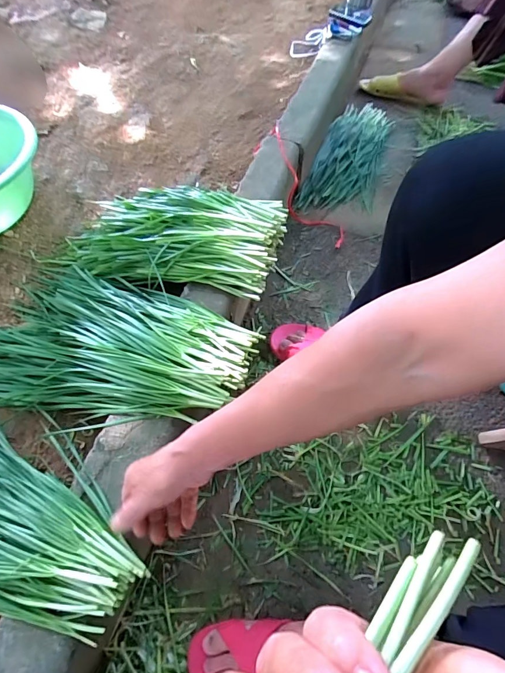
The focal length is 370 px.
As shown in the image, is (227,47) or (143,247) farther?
(227,47)

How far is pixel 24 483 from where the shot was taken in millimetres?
453

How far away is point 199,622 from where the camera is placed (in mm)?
516

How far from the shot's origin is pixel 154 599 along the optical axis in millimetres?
530

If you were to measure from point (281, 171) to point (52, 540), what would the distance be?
0.77 meters

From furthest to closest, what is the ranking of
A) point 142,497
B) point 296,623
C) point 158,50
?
point 158,50 > point 296,623 > point 142,497

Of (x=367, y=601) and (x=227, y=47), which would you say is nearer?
(x=367, y=601)

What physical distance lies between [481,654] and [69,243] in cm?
79.1

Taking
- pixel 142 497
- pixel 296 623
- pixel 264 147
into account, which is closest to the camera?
pixel 142 497

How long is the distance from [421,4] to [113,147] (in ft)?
4.38

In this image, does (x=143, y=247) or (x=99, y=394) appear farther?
(x=143, y=247)

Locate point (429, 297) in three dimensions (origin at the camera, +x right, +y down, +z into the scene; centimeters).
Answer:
(11.1, -2.4, 23.4)

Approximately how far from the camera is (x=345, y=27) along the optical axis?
1.10m

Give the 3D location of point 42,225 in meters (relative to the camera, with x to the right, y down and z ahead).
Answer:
(-0.412, -0.215, 0.754)

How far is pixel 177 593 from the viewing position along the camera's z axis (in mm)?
536

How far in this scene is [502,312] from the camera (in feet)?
0.65

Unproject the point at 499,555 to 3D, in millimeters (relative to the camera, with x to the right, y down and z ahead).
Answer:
(388, 344, 564)

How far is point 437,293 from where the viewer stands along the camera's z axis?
231 millimetres

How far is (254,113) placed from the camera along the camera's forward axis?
101.6 centimetres

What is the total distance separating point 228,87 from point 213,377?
93.7cm

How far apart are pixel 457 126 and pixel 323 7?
2.038ft

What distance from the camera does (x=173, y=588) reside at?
53.9 cm

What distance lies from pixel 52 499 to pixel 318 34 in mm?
1426
